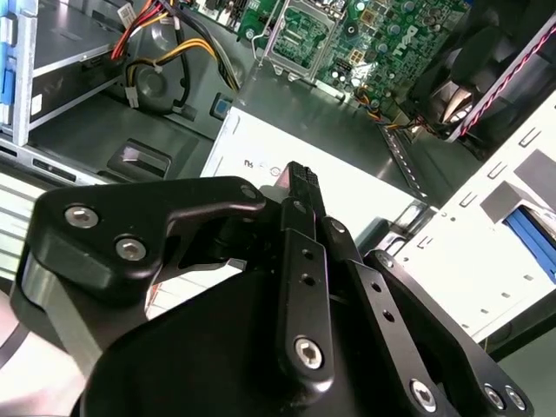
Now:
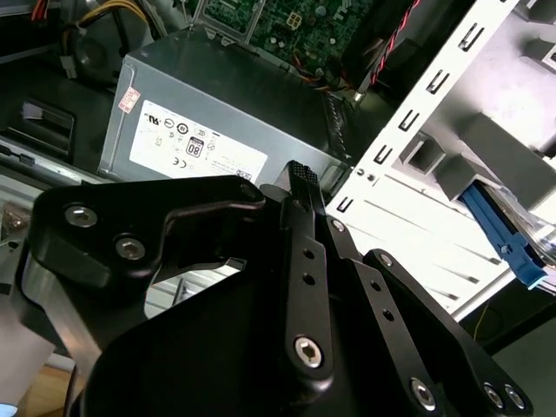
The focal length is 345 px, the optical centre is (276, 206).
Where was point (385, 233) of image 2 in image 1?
hidden
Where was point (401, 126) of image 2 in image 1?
[489, 175]
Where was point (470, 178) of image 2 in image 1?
[515, 204]
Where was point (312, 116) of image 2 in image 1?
[381, 153]
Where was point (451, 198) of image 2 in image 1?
[495, 222]
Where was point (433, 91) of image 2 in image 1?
[524, 145]
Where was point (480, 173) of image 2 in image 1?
[526, 198]
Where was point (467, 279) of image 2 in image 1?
[501, 295]
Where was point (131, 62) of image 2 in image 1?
[236, 113]
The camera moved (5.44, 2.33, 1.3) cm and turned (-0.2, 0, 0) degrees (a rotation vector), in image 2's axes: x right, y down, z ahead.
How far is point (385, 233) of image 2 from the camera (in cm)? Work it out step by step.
Match in image 1: hidden, so can't triangulate
Depth by eye ~ 43.5 cm
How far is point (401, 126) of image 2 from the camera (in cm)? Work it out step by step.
Match in image 1: (489, 175)
Lens distortion: small
Without the rotation = (489, 175) rotated by (0.2, 0, 0) degrees = (489, 174)
Disparity in x = 489 - 401 = 88 px
Pixels from centre = 489 - 276 = 213 px
Depth = (focal length * move right - pixels from centre * move ahead) / disparity = (345 * 5.44 - 213 * 1.3) / 88 = (1876.8 - 276.9) / 88 = 1599.9 / 88 = 18.2 cm
